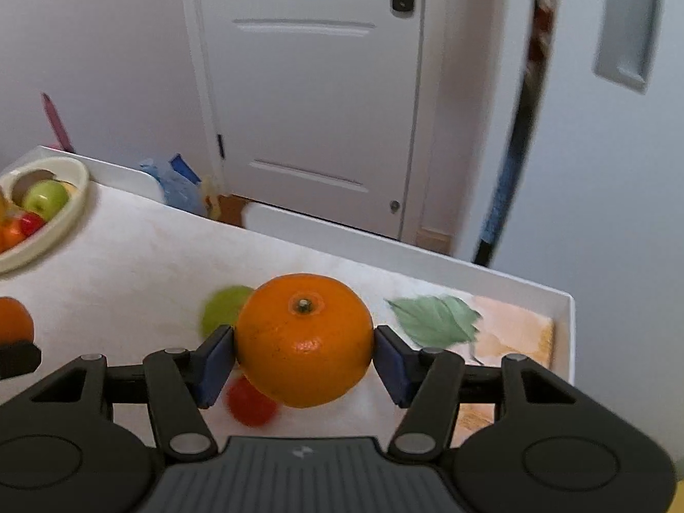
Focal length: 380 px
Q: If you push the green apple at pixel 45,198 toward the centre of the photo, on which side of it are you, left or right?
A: left
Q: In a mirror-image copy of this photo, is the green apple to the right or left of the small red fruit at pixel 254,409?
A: right
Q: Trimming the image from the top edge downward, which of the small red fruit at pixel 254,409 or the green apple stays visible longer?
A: the small red fruit
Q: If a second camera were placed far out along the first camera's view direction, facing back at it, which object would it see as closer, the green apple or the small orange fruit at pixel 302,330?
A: the green apple
